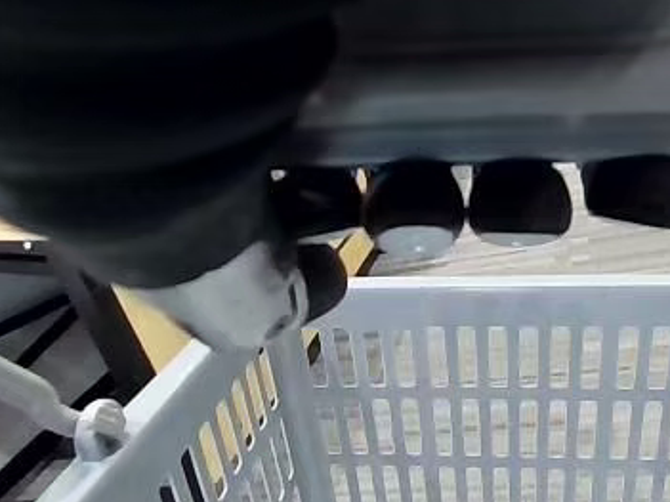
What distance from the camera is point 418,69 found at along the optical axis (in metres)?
0.074

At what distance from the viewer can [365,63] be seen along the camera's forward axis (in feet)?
0.251

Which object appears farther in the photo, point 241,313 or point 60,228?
point 241,313

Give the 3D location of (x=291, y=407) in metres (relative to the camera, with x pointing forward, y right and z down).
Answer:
(0.310, -0.022, 0.082)

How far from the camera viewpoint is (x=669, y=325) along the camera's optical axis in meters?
0.262

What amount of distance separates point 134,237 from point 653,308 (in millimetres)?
261

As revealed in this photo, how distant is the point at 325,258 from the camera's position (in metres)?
0.115

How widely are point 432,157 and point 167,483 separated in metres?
0.177

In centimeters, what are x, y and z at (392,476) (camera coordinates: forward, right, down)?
(40.8, 4.1, 15.8)

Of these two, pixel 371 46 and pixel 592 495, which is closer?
pixel 371 46

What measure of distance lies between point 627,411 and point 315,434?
0.545ft

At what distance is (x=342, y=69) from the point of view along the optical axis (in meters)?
0.077

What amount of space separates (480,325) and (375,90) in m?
0.229

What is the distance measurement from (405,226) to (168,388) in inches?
6.41

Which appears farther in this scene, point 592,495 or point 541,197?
point 592,495

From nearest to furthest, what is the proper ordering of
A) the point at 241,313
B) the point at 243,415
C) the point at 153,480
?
the point at 241,313 < the point at 153,480 < the point at 243,415

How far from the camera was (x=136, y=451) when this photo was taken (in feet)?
0.649

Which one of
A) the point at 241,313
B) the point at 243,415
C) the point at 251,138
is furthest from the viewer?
the point at 243,415

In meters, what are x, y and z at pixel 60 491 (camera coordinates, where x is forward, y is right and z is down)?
(0.176, -0.076, 0.068)

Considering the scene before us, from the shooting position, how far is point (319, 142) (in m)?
0.081

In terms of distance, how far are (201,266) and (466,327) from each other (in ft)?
0.750

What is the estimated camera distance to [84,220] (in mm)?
66

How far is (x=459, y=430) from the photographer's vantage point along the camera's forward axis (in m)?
0.309
